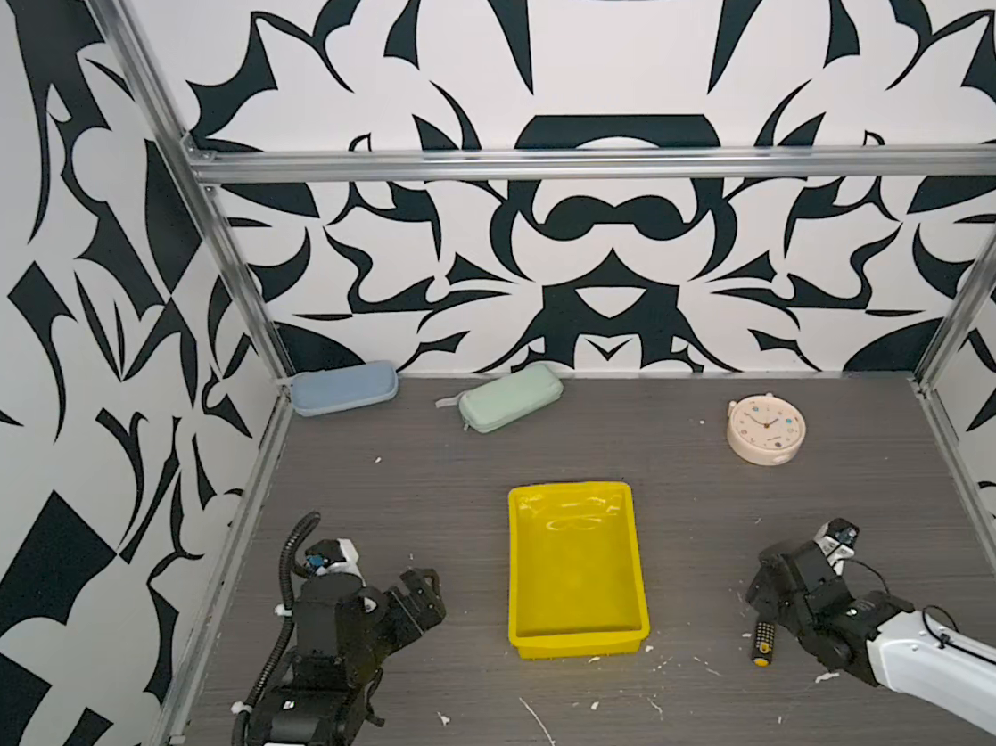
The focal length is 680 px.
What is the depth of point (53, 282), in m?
0.726
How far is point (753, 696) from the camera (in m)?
0.876
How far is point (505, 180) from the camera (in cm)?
100.0
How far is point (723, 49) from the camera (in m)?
0.853
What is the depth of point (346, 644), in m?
0.634
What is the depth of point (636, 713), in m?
0.860
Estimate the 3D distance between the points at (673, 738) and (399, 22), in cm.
94.5
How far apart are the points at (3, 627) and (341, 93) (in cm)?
72.6
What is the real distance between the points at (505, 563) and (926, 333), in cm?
87.1
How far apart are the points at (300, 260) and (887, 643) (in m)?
0.998
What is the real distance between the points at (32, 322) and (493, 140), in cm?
59.5
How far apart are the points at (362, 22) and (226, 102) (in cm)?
22.7
